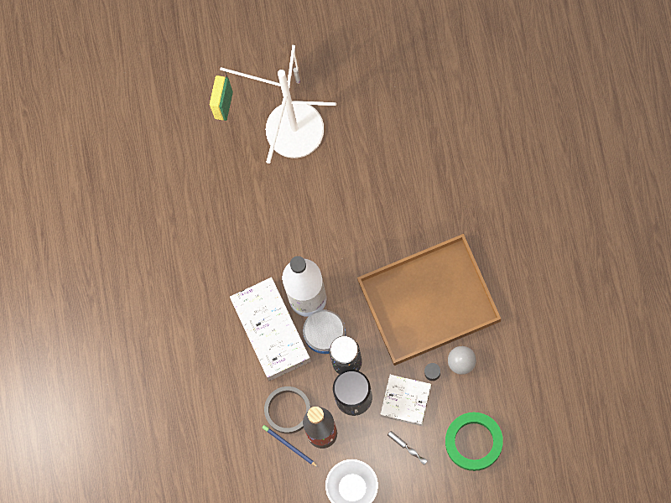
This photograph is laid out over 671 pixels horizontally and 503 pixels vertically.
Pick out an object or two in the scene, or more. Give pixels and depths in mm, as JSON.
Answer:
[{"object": "bowl", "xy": [351, 483], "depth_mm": 4342}, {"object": "bottle", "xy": [319, 427], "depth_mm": 4201}]

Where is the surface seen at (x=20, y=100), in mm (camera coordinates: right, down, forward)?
(-655, -315, 4572)

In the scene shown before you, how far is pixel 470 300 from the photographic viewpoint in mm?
4418

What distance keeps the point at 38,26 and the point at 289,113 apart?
23.97 inches

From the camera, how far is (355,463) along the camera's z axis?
4.328 metres

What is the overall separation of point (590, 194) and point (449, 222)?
0.292 metres

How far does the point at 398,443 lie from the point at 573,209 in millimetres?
597

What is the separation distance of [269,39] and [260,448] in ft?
2.811

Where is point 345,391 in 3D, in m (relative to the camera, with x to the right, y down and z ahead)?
(0.019, 0.272, 4.279)

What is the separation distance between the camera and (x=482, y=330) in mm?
4406

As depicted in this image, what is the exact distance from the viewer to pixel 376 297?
4430 millimetres

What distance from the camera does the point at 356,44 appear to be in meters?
4.563

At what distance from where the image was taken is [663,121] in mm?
4490

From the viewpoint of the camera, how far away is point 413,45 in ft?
14.948

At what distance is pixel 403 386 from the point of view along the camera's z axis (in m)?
4.360
